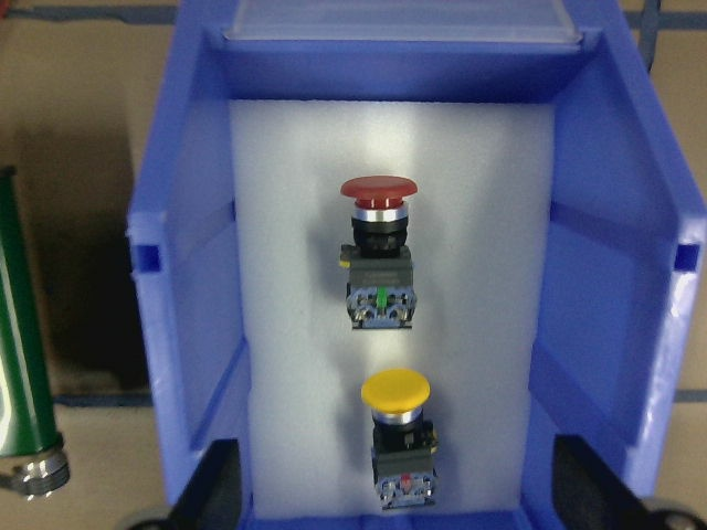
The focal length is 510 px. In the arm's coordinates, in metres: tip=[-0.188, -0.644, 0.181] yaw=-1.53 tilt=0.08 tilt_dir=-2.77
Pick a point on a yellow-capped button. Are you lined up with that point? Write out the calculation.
Yellow-capped button: pixel (396, 391)
Where the gripper would land: (370, 318)
Error right in the image ~ 0.013 m
Error up in the image ~ -0.037 m
Image right, in the arm's axes = (cos(yaw), sin(yaw)) = (cos(-1.53), sin(-1.53)) = (0.041, -0.999)
Image up, in the arm's axes = (-sin(yaw), cos(yaw)) = (0.999, 0.041)
Move = error right * image right + error up * image up = 0.013 * (0.041, -0.999) + (-0.037) * (0.999, 0.041) = (-0.036, -0.015) m
Goal = tip + move = (-0.188, -0.644) + (-0.036, -0.015) = (-0.224, -0.659) m
Distance to move = sqrt((-0.036)**2 + (-0.015)**2) = 0.039 m
Lined up (within 0.02 m)? 0.039 >= 0.02, so no
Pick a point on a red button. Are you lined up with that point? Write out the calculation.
Red button: pixel (381, 192)
Where the gripper would land: (370, 318)
Error right in the image ~ 0.004 m
Error up in the image ~ 0.075 m
Image right, in the arm's axes = (cos(yaw), sin(yaw)) = (cos(-1.53), sin(-1.53)) = (0.041, -0.999)
Image up, in the arm's axes = (-sin(yaw), cos(yaw)) = (0.999, 0.041)
Move = error right * image right + error up * image up = 0.004 * (0.041, -0.999) + 0.075 * (0.999, 0.041) = (0.075, -0.001) m
Goal = tip + move = (-0.188, -0.644) + (0.075, -0.001) = (-0.113, -0.645) m
Distance to move = sqrt(0.075**2 + (-0.001)**2) = 0.075 m
Lined up (within 0.02 m)? 0.075 >= 0.02, so no
